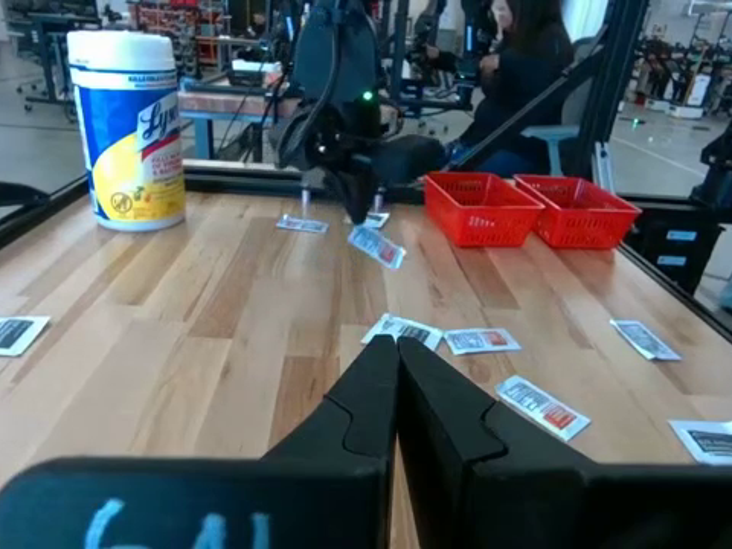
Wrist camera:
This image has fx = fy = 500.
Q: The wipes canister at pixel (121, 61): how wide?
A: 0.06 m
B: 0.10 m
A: B: 0.10 m
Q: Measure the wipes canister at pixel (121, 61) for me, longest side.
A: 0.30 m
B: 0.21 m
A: B: 0.21 m
